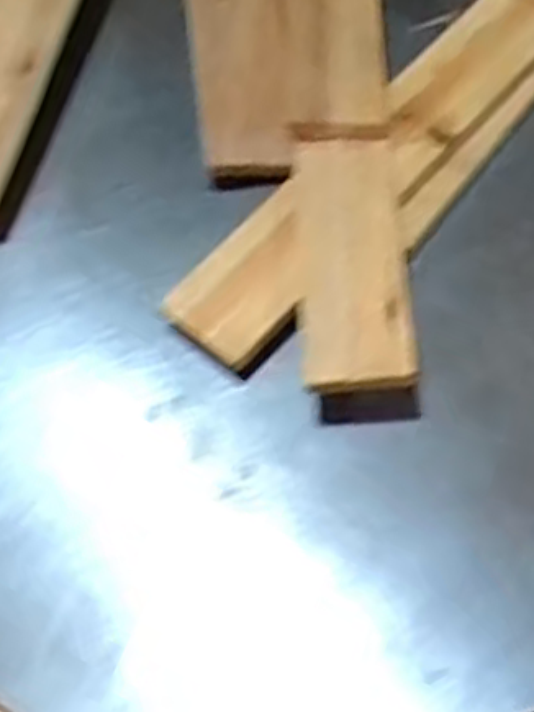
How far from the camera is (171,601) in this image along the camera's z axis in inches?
21.16

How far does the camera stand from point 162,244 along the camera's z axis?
633mm

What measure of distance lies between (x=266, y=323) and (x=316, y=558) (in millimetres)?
133

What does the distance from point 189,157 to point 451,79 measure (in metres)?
0.181

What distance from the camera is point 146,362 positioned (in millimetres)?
593

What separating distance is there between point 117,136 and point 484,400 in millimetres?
300

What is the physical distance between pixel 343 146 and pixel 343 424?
0.553ft

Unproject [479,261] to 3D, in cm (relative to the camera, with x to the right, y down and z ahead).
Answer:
(12.9, -5.8, 60.3)

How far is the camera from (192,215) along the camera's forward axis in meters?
0.641

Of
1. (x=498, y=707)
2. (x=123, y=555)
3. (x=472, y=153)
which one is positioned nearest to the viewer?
(x=498, y=707)

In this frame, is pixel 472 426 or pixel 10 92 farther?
pixel 10 92

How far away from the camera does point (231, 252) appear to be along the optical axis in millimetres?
592

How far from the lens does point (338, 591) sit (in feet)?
1.722

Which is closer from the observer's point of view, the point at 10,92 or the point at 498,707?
the point at 498,707

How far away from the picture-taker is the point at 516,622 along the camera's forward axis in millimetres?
509

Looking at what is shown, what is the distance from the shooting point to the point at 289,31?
0.640 metres

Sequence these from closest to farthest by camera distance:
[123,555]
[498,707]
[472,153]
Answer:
[498,707] → [123,555] → [472,153]

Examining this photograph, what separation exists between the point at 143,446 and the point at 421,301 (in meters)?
0.178

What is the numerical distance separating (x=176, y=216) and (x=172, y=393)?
12.7 cm

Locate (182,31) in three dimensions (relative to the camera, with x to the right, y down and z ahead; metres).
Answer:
(-0.056, -0.219, 0.683)

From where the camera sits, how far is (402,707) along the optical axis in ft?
1.659

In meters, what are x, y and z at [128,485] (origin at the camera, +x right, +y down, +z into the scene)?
(-0.075, 0.070, 0.565)

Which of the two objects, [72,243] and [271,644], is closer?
[271,644]
